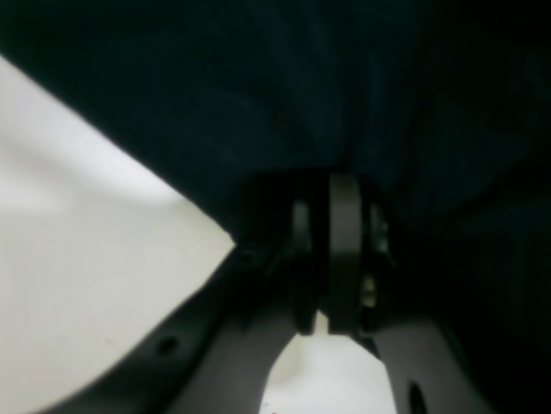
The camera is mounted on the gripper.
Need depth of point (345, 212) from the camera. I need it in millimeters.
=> Roughly 89 millimeters from the viewpoint.
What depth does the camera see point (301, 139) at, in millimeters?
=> It's about 108 millimeters away.
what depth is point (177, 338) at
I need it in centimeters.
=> Around 6.3 centimeters.
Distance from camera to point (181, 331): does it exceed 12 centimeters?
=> No
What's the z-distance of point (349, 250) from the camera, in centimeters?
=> It's about 8.7 centimeters away.
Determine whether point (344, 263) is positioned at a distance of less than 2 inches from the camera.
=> No
